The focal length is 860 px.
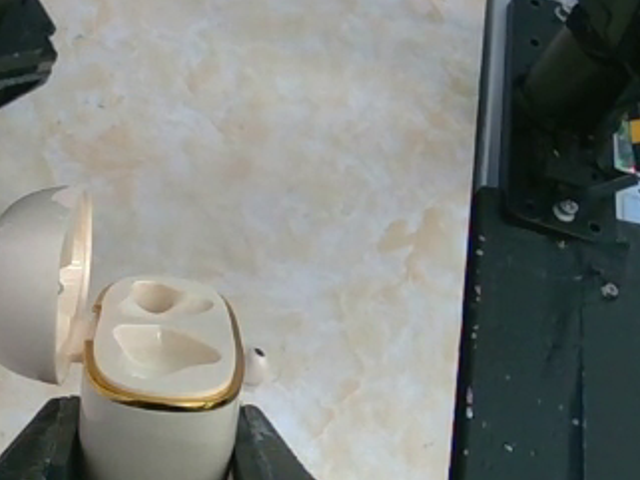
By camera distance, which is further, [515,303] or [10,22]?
[515,303]

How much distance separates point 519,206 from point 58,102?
27.0cm

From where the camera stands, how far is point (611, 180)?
1.857 feet

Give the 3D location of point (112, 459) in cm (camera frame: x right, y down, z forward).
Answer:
(-2.7, 2.9, 11.0)

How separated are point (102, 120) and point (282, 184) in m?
0.106

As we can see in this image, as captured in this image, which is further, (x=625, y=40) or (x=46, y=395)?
(x=625, y=40)

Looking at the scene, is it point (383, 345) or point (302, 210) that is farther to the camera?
point (302, 210)

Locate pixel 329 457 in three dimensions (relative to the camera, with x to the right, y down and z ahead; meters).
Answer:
(0.004, 0.104, 0.412)

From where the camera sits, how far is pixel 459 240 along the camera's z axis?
51.5 cm

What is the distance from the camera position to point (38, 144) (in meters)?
0.448

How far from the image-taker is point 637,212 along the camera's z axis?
0.573 meters

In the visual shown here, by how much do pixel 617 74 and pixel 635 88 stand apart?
13 mm

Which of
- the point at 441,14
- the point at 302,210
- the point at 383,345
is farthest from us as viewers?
the point at 441,14

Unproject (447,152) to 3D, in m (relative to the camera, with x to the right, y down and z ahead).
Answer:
(0.073, -0.052, 0.551)

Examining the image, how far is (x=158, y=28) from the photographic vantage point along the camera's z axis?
0.525 meters

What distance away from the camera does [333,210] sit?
0.495 meters

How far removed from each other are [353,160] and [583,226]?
13.9 centimetres

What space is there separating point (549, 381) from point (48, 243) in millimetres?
407

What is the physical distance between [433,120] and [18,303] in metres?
0.475

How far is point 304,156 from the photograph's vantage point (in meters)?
0.509

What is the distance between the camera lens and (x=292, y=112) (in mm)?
524

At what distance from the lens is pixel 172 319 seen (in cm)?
12.7

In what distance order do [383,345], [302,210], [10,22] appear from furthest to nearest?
1. [302,210]
2. [383,345]
3. [10,22]
